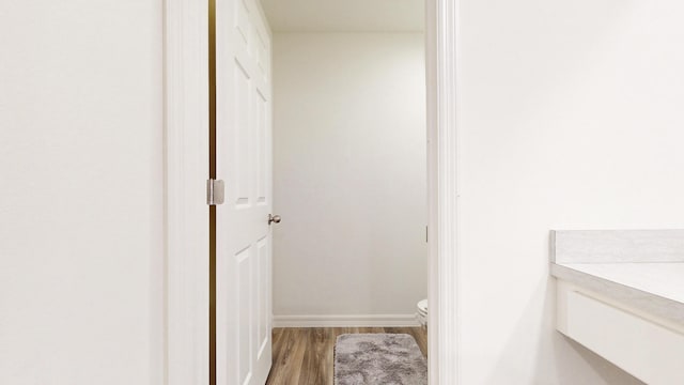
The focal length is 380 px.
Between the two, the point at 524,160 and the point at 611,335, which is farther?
the point at 524,160

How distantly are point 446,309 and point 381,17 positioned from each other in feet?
7.47

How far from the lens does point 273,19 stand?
2756 mm

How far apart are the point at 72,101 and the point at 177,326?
59 cm

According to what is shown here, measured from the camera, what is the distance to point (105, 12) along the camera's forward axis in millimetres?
722

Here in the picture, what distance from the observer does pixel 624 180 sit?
1.10 metres

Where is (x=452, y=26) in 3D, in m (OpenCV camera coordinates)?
(0.31, -0.47, 1.07)

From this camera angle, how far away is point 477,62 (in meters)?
1.09

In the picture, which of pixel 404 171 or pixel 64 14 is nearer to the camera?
pixel 64 14

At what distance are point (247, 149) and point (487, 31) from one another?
3.32ft

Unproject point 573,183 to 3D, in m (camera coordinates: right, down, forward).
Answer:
(0.67, -0.03, 1.10)

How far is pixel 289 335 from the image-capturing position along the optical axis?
2814 mm

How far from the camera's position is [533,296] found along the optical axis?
1.10 metres

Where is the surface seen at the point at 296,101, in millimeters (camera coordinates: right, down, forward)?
(-353, -711, 2959)

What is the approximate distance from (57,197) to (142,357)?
1.47 feet

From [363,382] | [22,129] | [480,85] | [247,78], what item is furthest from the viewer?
[363,382]

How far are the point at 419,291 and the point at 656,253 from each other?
1.98m

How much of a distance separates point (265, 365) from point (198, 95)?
1.55m

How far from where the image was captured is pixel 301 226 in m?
2.95

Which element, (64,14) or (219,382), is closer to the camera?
(64,14)

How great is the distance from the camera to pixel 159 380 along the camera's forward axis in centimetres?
94

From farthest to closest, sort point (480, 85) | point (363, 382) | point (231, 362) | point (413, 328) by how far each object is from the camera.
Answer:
point (413, 328), point (363, 382), point (231, 362), point (480, 85)

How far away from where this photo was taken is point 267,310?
2072 millimetres
